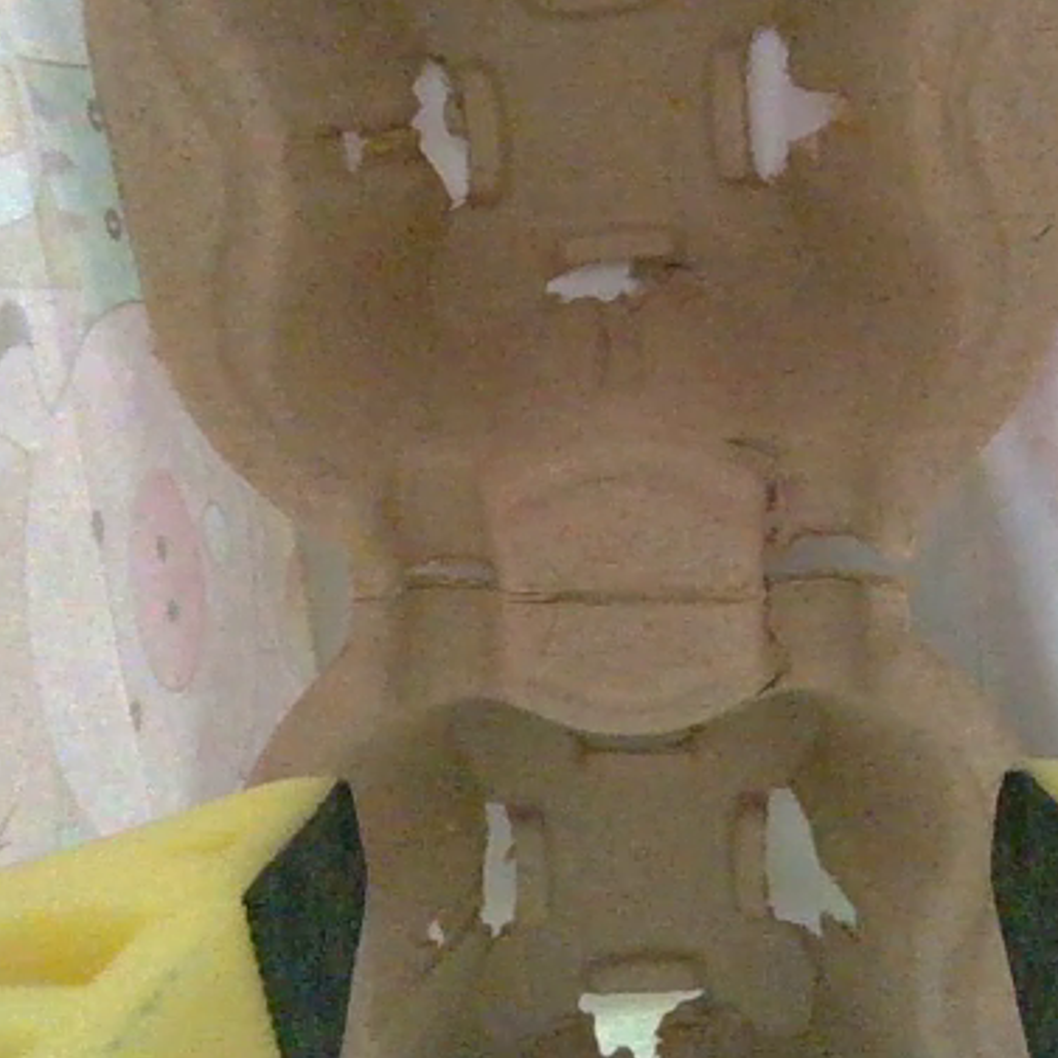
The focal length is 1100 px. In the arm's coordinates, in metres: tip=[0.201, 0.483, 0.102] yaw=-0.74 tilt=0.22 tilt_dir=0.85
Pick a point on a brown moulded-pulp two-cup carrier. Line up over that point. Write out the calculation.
Brown moulded-pulp two-cup carrier: pixel (568, 481)
Spot straight below the gripper: (677, 673)
Error right in the picture ~ -0.011 m
Error up in the picture ~ 0.020 m
Picture right, in the arm's axes = (cos(yaw), sin(yaw)) = (cos(-0.74), sin(-0.74)) = (0.738, -0.674)
Picture up, in the arm's axes = (-sin(yaw), cos(yaw)) = (0.674, 0.738)
Move = error right * picture right + error up * picture up = -0.011 * (0.738, -0.674) + 0.020 * (0.674, 0.738) = (0.005, 0.022) m
Goal = tip + move = (0.201, 0.483) + (0.005, 0.022) = (0.206, 0.505) m
Length of the move = sqrt(0.005**2 + 0.022**2) = 0.023 m
Lined up before moving (within 0.02 m)? 0.023 >= 0.02, so no
